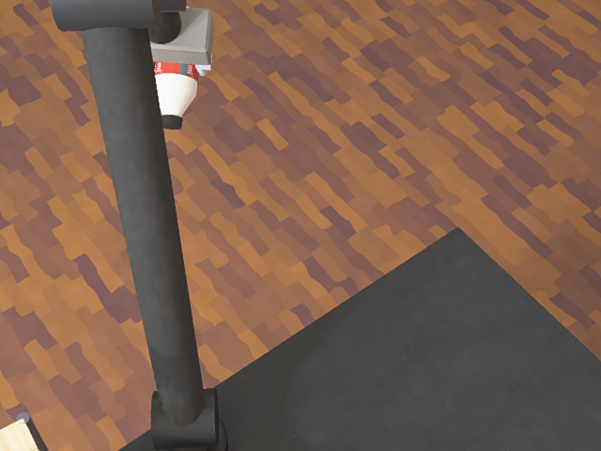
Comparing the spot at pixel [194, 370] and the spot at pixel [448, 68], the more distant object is the spot at pixel [448, 68].
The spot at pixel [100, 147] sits 280 centimeters from the camera.
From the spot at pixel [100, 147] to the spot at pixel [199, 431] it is 174 centimeters.
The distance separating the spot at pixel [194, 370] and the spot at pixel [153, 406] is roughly 11 centimeters.
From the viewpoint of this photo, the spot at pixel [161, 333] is 106 centimeters away.
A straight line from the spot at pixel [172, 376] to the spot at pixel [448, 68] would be 207 centimeters long.
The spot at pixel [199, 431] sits 119 centimeters from the camera.
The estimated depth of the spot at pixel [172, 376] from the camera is 111 centimeters.
